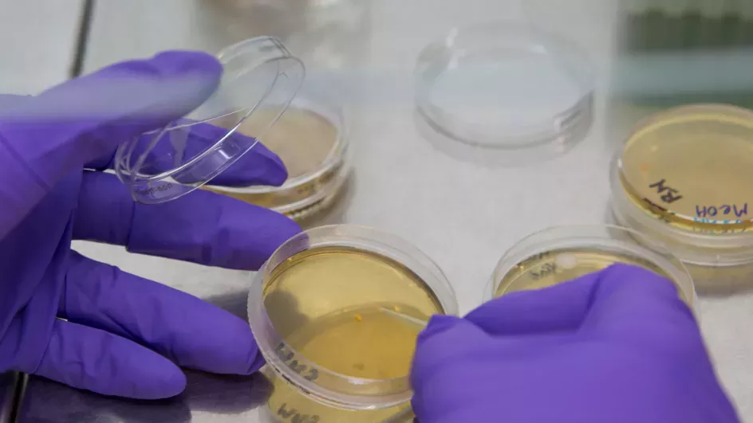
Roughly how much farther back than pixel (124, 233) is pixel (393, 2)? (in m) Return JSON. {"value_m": 0.124}
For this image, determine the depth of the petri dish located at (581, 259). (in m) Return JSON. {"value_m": 0.515}
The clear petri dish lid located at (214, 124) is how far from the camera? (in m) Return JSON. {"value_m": 0.514}
